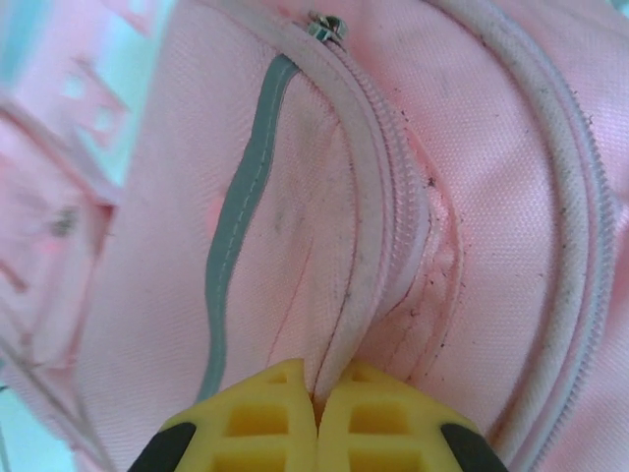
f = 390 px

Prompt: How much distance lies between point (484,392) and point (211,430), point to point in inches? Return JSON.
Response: {"estimate_in": 2.5}

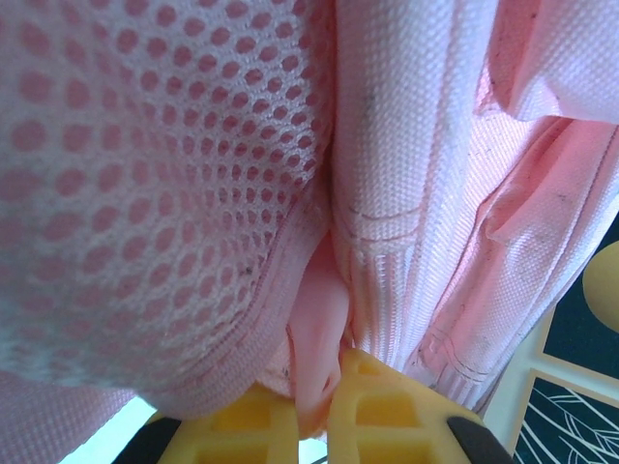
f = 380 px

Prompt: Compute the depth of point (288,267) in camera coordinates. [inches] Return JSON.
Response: {"estimate_in": 2.7}

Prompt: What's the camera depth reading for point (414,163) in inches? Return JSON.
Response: {"estimate_in": 2.5}

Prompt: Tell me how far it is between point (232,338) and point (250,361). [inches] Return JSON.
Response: {"estimate_in": 0.2}

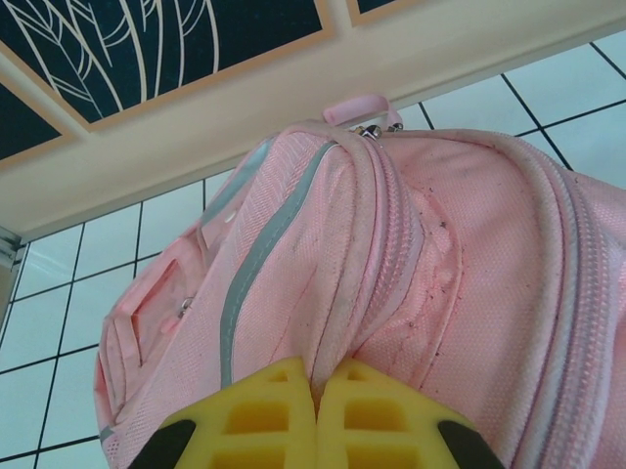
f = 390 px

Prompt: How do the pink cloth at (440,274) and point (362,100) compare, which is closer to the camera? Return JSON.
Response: {"estimate": "pink cloth at (440,274)"}

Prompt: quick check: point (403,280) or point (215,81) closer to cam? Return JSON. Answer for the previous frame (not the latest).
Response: {"estimate": "point (215,81)"}

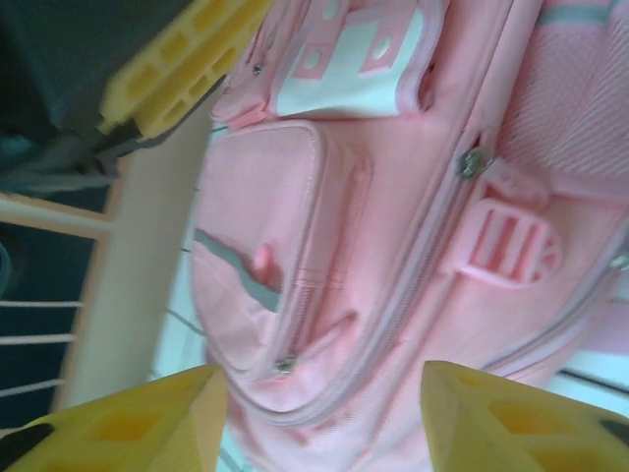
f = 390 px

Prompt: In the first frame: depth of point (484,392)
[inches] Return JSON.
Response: {"estimate_in": 3.6}

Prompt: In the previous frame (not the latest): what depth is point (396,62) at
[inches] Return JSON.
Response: {"estimate_in": 18.3}

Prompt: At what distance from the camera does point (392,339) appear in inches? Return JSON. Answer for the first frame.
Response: {"estimate_in": 3.8}

